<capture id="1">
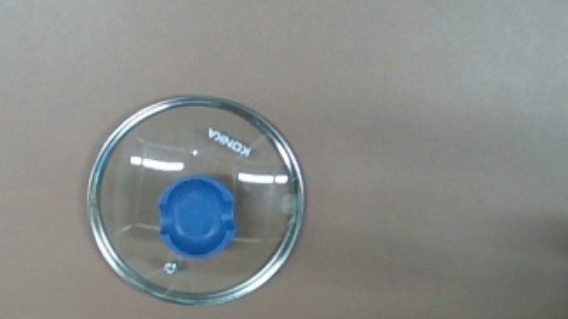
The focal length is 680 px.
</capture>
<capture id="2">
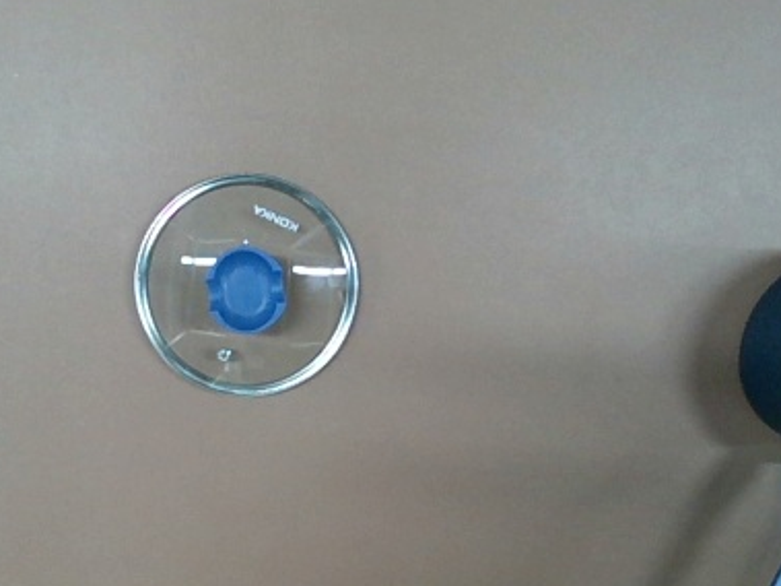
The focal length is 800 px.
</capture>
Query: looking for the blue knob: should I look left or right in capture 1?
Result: Left.
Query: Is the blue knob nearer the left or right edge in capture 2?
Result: Left.
